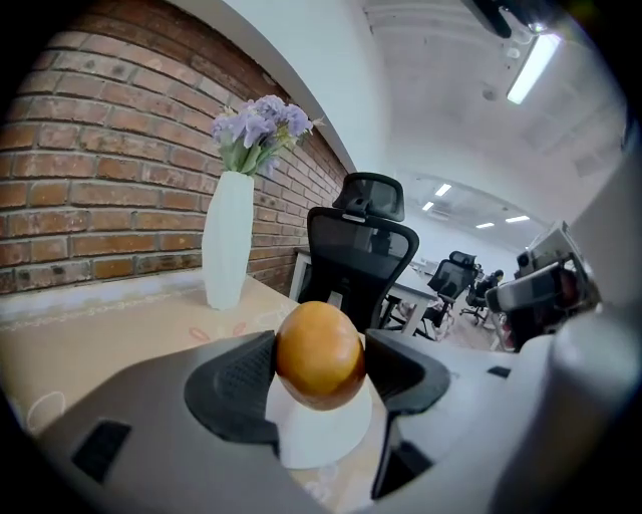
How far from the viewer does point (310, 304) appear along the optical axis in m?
0.096

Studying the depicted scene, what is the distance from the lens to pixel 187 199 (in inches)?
13.48

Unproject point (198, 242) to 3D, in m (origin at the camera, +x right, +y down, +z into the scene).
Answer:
(-0.398, -0.048, 0.414)

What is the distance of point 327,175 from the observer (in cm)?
101.3

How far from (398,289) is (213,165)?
90.4 centimetres

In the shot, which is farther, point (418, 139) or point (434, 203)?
point (434, 203)

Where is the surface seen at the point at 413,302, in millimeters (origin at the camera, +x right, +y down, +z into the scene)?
(459, 225, 663)

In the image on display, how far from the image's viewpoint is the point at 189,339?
0.140 metres

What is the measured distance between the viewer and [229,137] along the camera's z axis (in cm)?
14.9

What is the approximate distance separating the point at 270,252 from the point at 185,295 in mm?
540

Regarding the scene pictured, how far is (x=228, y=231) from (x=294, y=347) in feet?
0.612

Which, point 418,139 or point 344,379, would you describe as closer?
point 344,379

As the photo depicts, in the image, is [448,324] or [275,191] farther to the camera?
[448,324]

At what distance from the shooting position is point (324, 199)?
3.573 feet

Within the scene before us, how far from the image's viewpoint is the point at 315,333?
2.96 inches

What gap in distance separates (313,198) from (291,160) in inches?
12.49

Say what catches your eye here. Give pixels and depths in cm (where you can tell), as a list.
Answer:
- plate (316, 437)
- food (319, 354): 6.8 cm

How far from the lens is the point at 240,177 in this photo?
0.182 m
